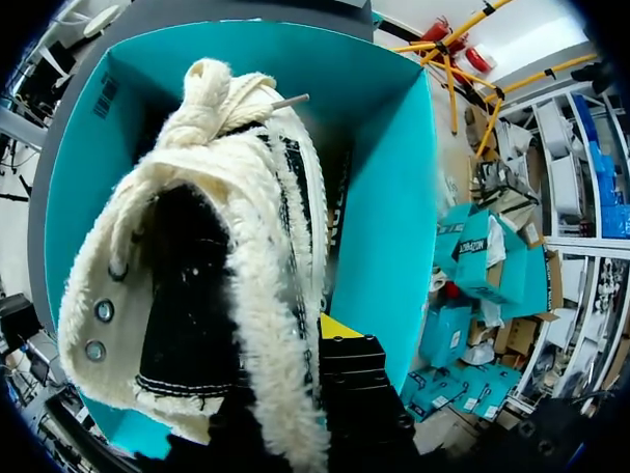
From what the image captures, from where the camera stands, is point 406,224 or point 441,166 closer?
point 406,224

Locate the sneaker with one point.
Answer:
(208, 272)

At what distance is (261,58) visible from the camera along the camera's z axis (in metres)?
0.139

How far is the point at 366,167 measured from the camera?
210 mm

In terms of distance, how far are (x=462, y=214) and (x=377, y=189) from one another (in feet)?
3.334

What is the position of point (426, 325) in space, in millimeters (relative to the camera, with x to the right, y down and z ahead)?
(667, 531, 1116)

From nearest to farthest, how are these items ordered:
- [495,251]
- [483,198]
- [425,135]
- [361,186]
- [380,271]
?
[425,135] < [380,271] < [361,186] < [495,251] < [483,198]

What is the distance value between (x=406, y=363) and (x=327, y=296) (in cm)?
13.0

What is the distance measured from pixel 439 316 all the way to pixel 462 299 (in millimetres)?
196

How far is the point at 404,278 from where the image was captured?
14.6 centimetres

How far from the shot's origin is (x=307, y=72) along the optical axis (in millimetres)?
158

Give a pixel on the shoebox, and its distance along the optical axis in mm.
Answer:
[380, 219], 182 mm

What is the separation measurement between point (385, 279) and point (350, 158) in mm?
150

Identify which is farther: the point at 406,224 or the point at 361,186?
the point at 361,186

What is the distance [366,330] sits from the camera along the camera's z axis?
173 millimetres

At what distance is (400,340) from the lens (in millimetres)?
137

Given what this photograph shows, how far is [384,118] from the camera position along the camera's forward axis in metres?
0.185

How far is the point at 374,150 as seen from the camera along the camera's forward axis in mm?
200

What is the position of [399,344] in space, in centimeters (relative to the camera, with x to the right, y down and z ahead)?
(6.1, 7.9, 13.7)
